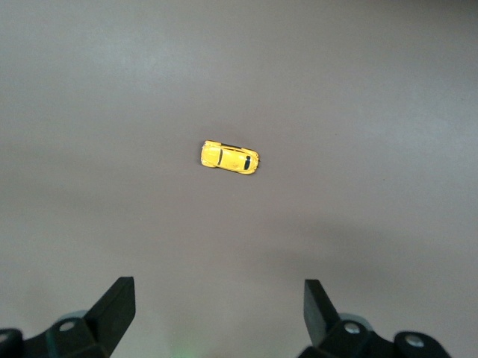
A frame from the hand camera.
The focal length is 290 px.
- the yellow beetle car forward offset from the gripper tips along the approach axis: 0.365 metres.
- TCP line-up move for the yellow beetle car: Right: 0.001 metres and up: 0.057 metres.
